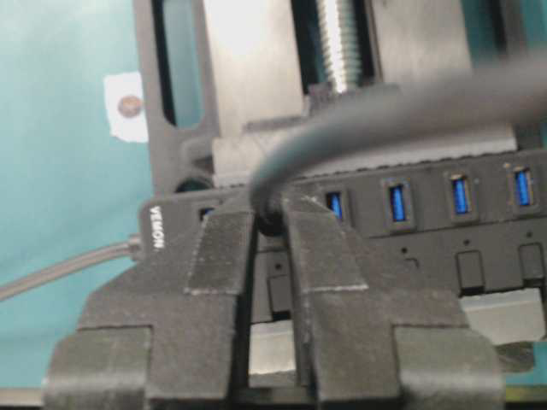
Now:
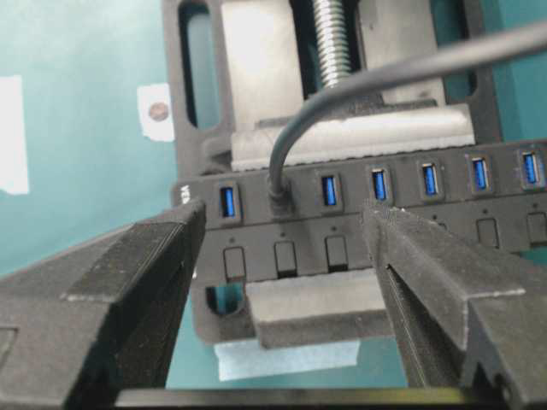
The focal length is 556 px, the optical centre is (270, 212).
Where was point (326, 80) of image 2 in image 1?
[329, 71]
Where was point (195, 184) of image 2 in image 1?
[167, 204]
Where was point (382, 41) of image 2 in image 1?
[398, 21]
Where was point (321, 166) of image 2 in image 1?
[325, 179]
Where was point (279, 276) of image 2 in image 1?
[273, 318]
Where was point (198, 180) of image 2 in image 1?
[172, 200]
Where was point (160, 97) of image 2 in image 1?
[131, 89]
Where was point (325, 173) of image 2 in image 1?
[330, 189]
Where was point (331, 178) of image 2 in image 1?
[337, 194]
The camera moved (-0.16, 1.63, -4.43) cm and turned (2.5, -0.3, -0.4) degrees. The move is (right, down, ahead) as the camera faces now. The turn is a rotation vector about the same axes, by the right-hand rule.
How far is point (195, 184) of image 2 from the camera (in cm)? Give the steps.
In image 1: (167, 204)
Lens distortion: small
Without the rotation = (167, 204) rotated by (-2.5, 0.3, 0.4) degrees = (170, 228)
Parallax in y = 228 - 184 = 44 px
Pixels from centre = 228 - 212 = 16 px
Depth = (focal length · move down - pixels from centre · move ahead) / parallax = (556 · 1.63 - 16 · (-4.43)) / 44 = (906.28 - (-70.88)) / 44 = 977.16 / 44 = 22.2 cm
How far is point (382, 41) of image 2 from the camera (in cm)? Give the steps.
In image 1: (398, 21)
Lens distortion: small
Without the rotation = (398, 21) rotated by (-2.5, 0.3, 0.4) degrees = (401, 48)
Parallax in x = 401 - 382 = 19 px
Pixels from centre = 401 - 270 = 131 px
Depth = (focal length · move right - pixels from centre · move ahead) / parallax = (556 · (-0.16) - 131 · (-4.43)) / 19 = (-88.96 - (-580.33)) / 19 = 491.37 / 19 = 25.9 cm
